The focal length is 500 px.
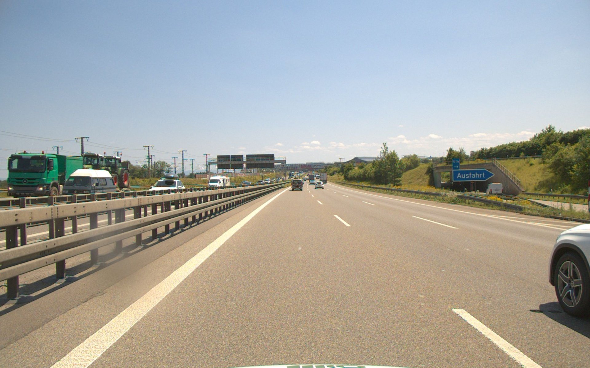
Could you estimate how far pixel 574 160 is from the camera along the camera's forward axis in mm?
58865

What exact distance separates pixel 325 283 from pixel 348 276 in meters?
0.81

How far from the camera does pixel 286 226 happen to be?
55.2ft

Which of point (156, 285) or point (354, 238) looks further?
point (354, 238)

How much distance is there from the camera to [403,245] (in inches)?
475

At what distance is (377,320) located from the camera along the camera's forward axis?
18.1 feet

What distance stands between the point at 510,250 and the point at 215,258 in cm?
682

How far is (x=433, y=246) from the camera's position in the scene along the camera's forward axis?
12055 millimetres

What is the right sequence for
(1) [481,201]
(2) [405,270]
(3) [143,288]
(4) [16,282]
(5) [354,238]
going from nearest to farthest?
(4) [16,282], (3) [143,288], (2) [405,270], (5) [354,238], (1) [481,201]

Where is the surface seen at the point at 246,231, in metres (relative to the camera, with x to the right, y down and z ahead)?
(-1.59, 1.46, 14.90)

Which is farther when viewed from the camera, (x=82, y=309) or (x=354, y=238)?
(x=354, y=238)

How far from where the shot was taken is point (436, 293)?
22.7 feet

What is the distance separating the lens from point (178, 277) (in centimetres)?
783

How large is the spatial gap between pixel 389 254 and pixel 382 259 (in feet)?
2.20

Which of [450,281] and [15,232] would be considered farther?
[450,281]

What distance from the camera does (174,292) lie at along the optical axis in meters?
6.79

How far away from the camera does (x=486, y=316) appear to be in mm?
5788

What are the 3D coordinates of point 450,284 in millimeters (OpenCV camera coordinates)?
(2270, 1486, 7450)

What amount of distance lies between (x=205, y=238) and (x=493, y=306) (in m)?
8.54

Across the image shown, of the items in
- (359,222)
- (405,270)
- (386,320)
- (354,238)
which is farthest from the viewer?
(359,222)

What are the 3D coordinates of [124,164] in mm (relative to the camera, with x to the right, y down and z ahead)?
(-17294, -1583, 48989)

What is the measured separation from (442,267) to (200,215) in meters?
12.4

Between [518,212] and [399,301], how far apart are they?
21920 millimetres
